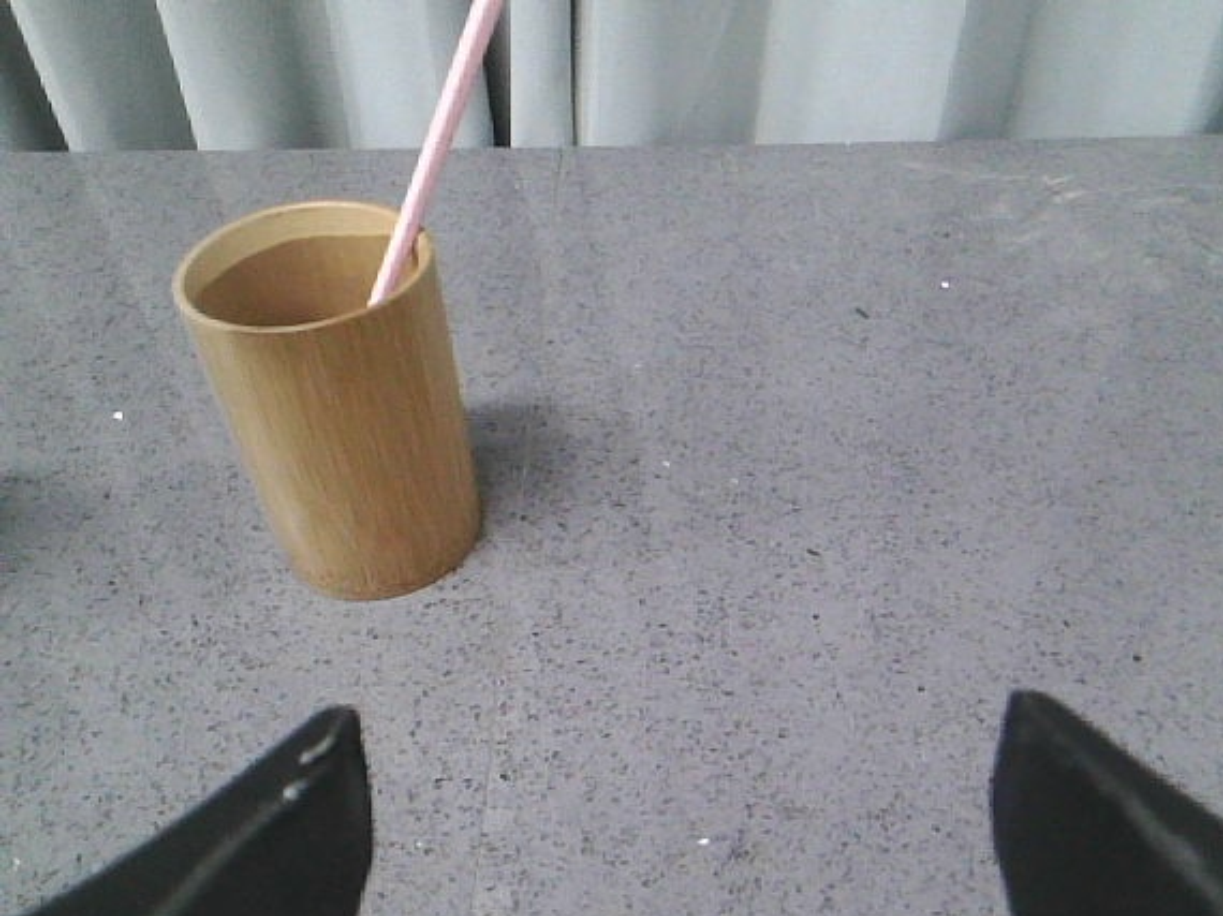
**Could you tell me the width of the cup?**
about 0.078 m

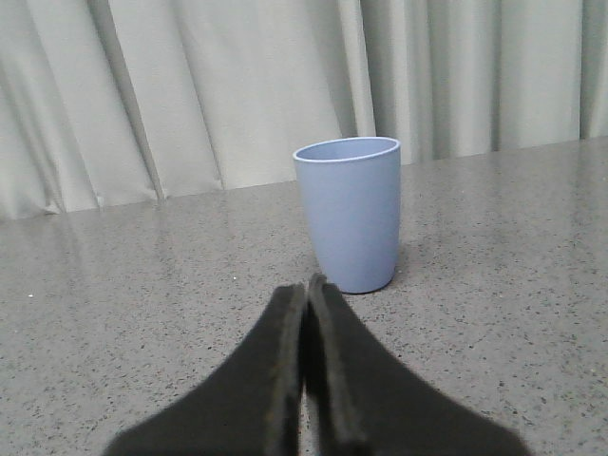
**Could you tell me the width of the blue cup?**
about 0.066 m

